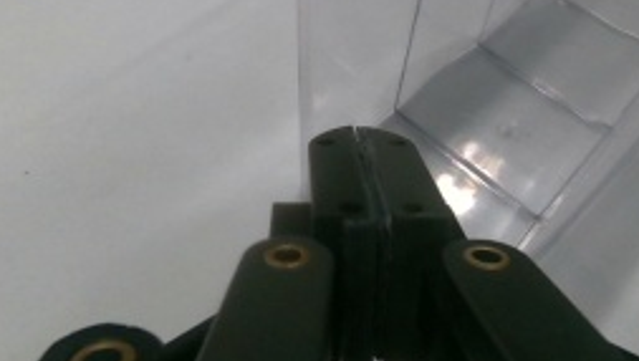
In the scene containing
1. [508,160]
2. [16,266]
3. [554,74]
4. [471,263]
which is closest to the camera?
[471,263]

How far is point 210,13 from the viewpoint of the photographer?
0.196m

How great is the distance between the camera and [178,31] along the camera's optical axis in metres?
0.190

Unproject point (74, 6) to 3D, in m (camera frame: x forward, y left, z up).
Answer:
(0.197, 0.086, 0.061)

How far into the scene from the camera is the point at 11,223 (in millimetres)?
147

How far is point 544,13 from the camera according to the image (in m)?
0.204

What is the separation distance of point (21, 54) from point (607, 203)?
0.614 ft

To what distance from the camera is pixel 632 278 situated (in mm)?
141

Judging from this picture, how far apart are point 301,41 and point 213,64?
1.18 inches

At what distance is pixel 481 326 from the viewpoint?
0.067 meters

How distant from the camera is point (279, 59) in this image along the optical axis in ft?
0.604

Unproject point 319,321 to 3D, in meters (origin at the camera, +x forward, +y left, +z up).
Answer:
(0.068, 0.000, -0.018)

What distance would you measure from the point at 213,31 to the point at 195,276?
0.091 m

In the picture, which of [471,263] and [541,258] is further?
[541,258]

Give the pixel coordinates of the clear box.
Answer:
(541, 64)

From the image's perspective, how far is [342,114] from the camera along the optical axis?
0.173 metres

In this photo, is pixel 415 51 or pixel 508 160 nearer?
pixel 508 160

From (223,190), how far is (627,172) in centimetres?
11.6
